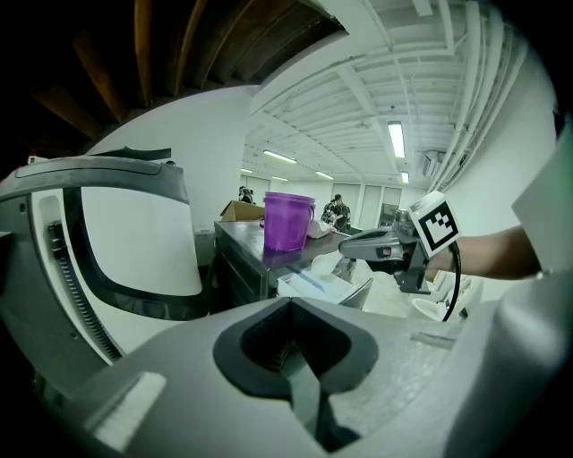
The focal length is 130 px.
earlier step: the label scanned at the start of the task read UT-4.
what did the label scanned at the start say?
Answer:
it said UT-4.
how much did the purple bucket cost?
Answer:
i can't tell its price from a photo.
How far does the point at (318, 284) lie from the point of view of this shot, in m?
Answer:
0.3 metres from the camera.
Is the separation between the spot at pixel (274, 182) and the camera under 11 metres?
Answer:
Yes
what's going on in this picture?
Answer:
it's a wide fisheye view from a gripper in a white-walled room, with a purple bucket on a dark surface, another gripper device with a black and white marker by someone's arm, and people in the background.
Need depth of the spot at pixel (189, 130) from the camera. I need it in m.
Answer:
1.0 metres.
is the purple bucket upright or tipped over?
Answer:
it's standing upright.
